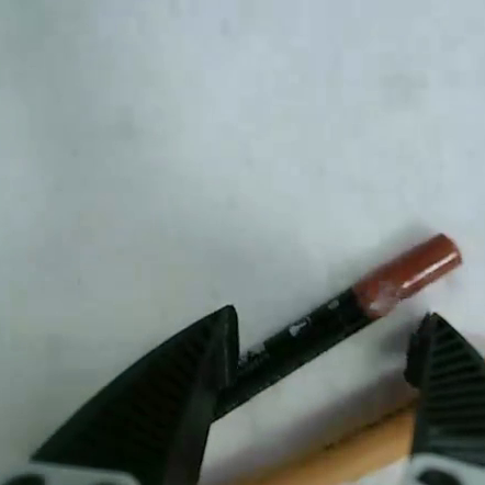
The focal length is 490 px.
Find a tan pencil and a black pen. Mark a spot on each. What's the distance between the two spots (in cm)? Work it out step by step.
Tan pencil: pixel (343, 466), depth: about 13.7 cm
Black pen: pixel (322, 320), depth: about 14.0 cm
Gap in the image plane: about 4.0 cm
Depth gap = 14.0 - 13.7 = 0.3 cm
Distance = sqrt(gap in the image plane^2 + depth gap^2) = sqrt(4.0^2 + 0.3^2) = 4.0 cm
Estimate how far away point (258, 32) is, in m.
0.147
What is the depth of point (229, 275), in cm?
14.7
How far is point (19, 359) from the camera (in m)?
0.158
